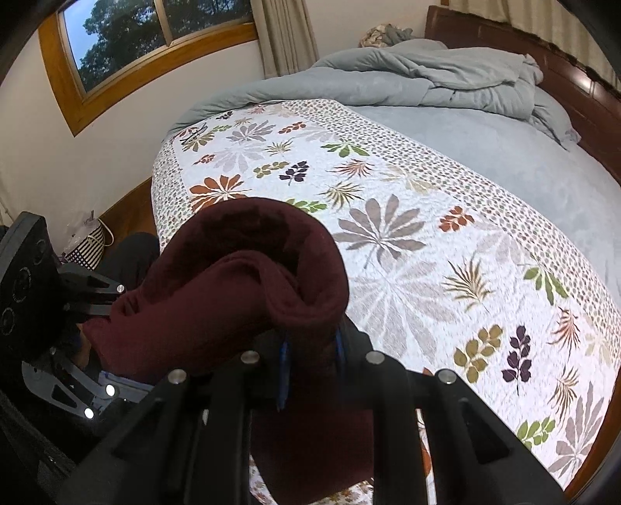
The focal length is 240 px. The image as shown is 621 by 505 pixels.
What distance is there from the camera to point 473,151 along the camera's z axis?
1.945 feet

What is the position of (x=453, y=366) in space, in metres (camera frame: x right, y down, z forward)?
(0.207, 0.159, 0.278)

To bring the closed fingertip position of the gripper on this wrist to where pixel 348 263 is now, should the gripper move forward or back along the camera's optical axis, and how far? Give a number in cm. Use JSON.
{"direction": "forward", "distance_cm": 28.6}

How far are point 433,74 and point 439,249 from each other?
91.8 cm

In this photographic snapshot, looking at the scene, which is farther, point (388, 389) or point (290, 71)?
point (290, 71)

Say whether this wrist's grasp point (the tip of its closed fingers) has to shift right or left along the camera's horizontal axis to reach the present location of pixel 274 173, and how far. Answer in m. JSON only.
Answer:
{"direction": "left", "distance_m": 0.096}

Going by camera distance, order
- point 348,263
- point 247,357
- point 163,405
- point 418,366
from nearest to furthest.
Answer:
point 163,405 < point 247,357 < point 418,366 < point 348,263

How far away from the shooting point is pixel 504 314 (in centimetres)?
29.8

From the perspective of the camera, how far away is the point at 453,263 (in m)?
0.378

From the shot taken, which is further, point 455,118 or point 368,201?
point 455,118

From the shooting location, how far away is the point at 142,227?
1293 millimetres

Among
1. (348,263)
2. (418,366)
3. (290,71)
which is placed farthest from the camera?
(290,71)

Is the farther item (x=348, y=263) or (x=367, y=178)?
(x=367, y=178)

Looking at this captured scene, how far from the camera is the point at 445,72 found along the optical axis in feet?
2.375

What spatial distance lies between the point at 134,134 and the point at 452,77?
1858 millimetres

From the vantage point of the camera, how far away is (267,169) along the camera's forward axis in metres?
0.615

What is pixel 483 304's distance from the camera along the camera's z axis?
0.320 m

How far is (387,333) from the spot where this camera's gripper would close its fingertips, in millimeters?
242

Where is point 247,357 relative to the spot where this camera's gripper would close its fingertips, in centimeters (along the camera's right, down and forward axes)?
(-2.4, 0.0, -4.9)

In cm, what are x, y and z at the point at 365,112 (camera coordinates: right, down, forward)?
(21.4, -56.6, 80.6)

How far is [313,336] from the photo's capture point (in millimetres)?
93

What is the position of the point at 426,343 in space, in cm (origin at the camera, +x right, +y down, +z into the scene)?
(17.1, 12.8, 30.9)

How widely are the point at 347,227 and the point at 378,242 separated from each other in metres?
0.070

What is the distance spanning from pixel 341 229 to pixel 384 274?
5.01 inches

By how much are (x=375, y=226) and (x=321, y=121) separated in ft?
1.733

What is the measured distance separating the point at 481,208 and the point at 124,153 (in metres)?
1.892

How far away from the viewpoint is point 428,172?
546 millimetres
